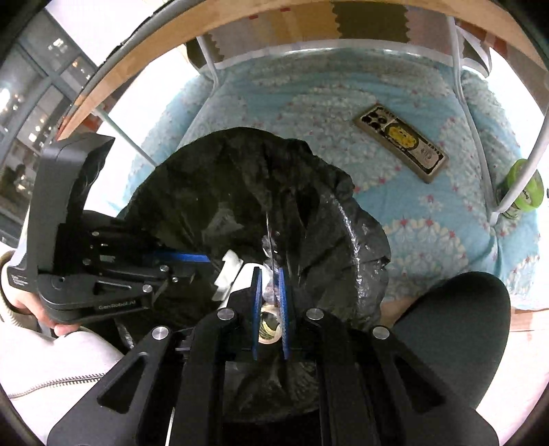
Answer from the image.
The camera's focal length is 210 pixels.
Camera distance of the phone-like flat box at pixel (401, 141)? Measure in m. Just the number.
0.268
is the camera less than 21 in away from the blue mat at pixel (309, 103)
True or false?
true
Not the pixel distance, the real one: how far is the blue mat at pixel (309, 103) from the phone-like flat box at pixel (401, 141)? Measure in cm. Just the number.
18.2
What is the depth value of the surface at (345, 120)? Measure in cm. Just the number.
30.9
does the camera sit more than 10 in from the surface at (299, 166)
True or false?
false
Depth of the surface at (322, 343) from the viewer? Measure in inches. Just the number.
2.4
